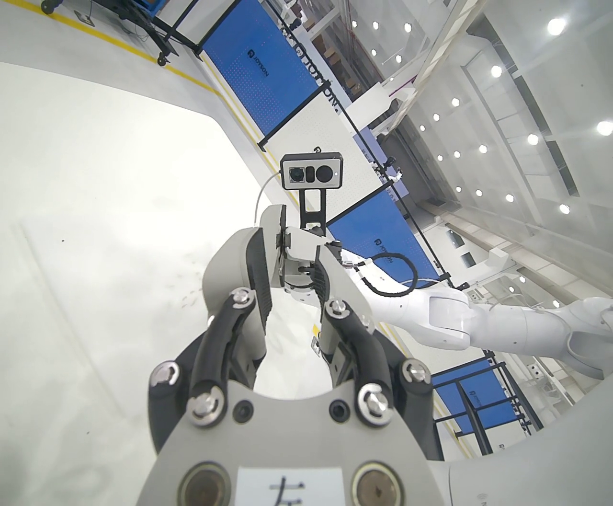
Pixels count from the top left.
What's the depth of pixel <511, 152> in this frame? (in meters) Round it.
4.2 m.
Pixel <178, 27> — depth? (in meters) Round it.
2.3 m.
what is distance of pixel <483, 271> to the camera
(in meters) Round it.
5.0 m.
